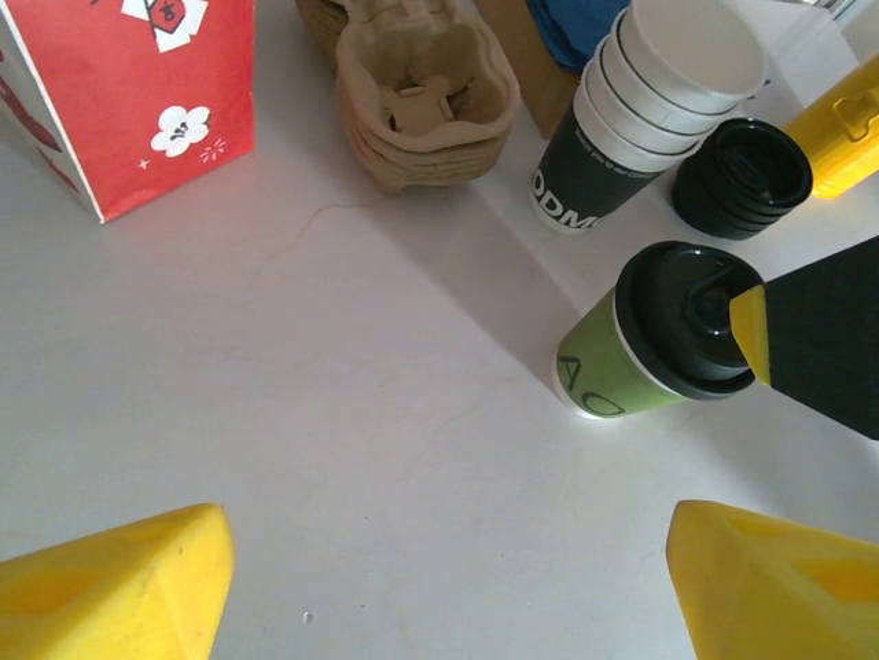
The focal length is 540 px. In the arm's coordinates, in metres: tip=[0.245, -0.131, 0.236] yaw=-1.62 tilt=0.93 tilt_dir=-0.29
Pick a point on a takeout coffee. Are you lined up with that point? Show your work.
Takeout coffee: pixel (621, 369)
Going straight down, the gripper lands at: (319, 566)
Gap right in the image ≈ 0.139 m
Gap up in the image ≈ 0.094 m
Image right, in the arm's axes = (cos(yaw), sin(yaw)) = (cos(-1.62), sin(-1.62)) = (-0.049, -0.999)
Image up, in the arm's axes = (-sin(yaw), cos(yaw)) = (0.999, -0.049)
Move = gap right · image right + gap up · image up = 0.139 · (-0.049, -0.999) + 0.094 · (0.999, -0.049) = (0.087, -0.143) m
Target = tip + move = (0.245, -0.131) + (0.087, -0.143) = (0.332, -0.274) m
Distance to move = √(0.087² + (-0.143)²) = 0.167 m
Lined up (within 0.02 m)? 0.167 ≥ 0.02, so no
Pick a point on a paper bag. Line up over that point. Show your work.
Paper bag: pixel (138, 96)
Going straight down, the gripper lands at: (319, 566)
Gap right in the image ≈ -0.116 m
Gap up in the image ≈ 0.206 m
Image right, in the arm's axes = (cos(yaw), sin(yaw)) = (cos(-1.62), sin(-1.62)) = (-0.049, -0.999)
Image up, in the arm's axes = (-sin(yaw), cos(yaw)) = (0.999, -0.049)
Move = gap right · image right + gap up · image up = -0.116 · (-0.049, -0.999) + 0.206 · (0.999, -0.049) = (0.211, 0.106) m
Target = tip + move = (0.245, -0.131) + (0.211, 0.106) = (0.456, -0.025) m
Distance to move = √(0.211² + 0.106²) = 0.236 m
Lined up to begin with (within 0.02 m)? 0.236 ≥ 0.02, so no
